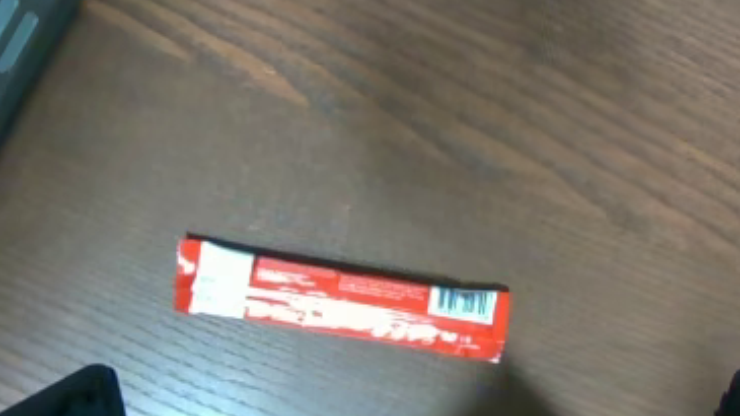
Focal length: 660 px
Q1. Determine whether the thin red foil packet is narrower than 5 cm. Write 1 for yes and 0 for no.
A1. 1

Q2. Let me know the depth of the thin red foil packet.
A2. Somewhere near 31.9 cm.

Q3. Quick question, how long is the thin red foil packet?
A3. It's about 16.0 cm long.

